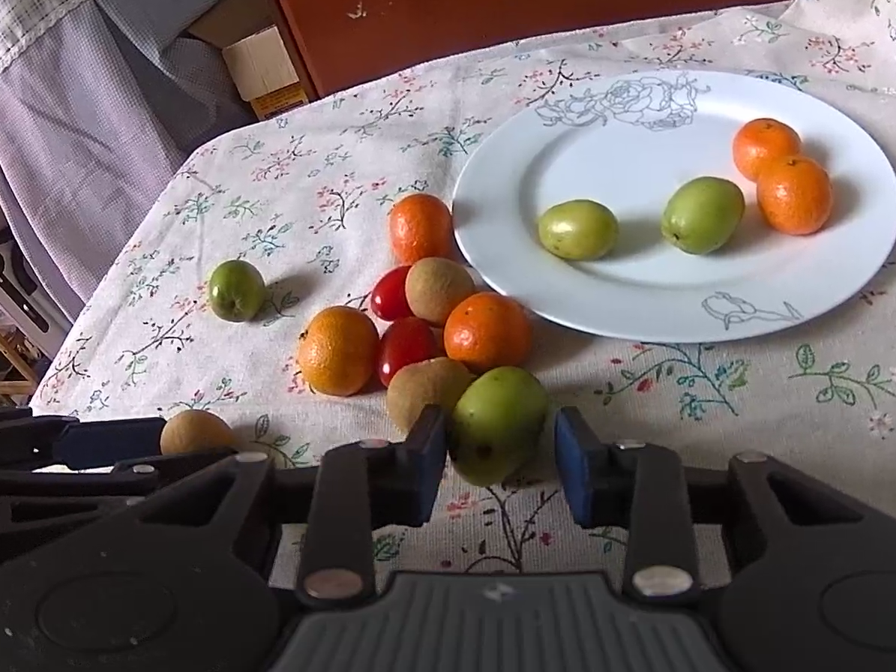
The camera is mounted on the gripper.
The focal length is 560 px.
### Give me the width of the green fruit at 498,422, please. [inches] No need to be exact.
Roughly 1 in.

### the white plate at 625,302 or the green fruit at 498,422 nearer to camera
It looks like the green fruit is nearer.

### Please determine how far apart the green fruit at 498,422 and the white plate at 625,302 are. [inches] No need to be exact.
It comes to 3 in.

